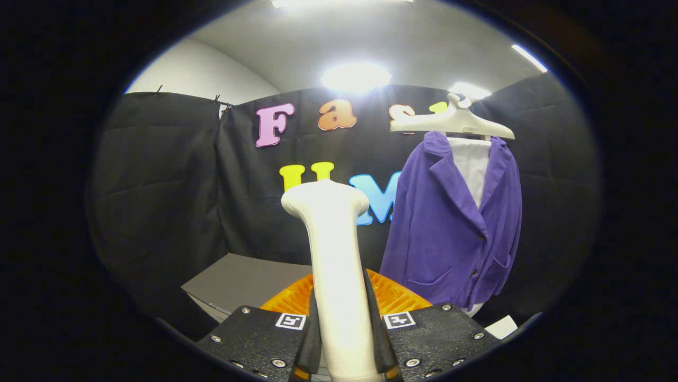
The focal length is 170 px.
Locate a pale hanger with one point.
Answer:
(453, 124)

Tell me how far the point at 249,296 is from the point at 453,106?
2.529ft

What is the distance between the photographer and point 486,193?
11.85 inches

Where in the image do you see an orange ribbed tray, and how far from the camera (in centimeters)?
[394,297], 9.0 centimeters

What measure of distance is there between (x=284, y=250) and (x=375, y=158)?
0.798 meters

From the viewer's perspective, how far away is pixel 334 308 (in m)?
0.084

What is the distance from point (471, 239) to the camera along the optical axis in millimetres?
322

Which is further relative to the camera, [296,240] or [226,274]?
[296,240]

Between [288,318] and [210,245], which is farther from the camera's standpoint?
[210,245]

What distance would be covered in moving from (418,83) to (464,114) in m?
2.854

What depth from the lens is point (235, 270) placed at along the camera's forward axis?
17.07 inches

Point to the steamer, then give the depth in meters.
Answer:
(334, 249), 0.123 meters

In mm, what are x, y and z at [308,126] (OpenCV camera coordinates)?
(-202, -480, 918)

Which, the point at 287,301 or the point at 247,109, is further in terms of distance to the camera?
the point at 247,109

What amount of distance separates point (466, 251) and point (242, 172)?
1134mm

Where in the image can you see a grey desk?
(238, 278)

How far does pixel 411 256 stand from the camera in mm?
360

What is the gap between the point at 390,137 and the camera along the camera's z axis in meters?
0.883

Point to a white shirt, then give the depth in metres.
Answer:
(472, 164), 0.324 metres

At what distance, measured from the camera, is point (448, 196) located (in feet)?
1.086

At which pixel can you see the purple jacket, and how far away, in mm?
[451, 233], 335 mm

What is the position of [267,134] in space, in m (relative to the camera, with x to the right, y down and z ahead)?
(-0.453, -0.436, 0.909)

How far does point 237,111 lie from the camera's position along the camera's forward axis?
2.870ft
